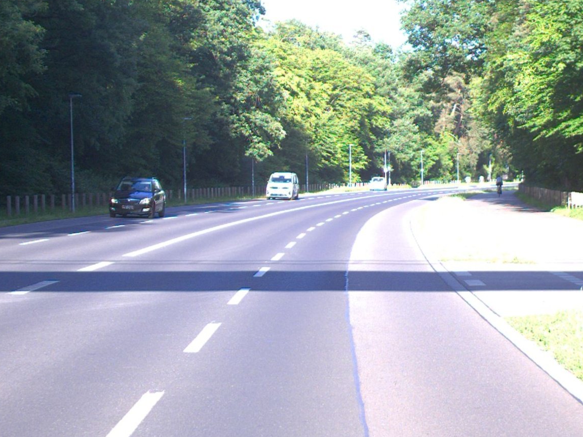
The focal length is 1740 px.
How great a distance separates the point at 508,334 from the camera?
17.5 m

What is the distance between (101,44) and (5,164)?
7.49 metres

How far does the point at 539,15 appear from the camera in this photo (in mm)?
73908

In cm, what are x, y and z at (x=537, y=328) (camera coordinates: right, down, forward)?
(258, 115, 1813)

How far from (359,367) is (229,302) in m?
7.40

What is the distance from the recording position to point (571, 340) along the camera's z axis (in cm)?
1653

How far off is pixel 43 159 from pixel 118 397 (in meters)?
65.3

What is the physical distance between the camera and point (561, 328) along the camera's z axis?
1785 centimetres

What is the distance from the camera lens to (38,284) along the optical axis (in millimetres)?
24576

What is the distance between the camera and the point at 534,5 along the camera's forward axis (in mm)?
74930

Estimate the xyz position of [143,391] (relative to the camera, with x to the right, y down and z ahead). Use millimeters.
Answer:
(-1070, 1236, 12559)

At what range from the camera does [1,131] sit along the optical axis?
255ft

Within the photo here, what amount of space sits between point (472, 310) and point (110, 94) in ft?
192

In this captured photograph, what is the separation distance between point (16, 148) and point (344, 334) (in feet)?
203

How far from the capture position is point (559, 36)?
62.8 metres

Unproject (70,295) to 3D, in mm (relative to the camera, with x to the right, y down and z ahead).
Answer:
(-2828, 983, 22353)

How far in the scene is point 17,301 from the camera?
21.3 metres

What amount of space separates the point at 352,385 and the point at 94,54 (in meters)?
60.8
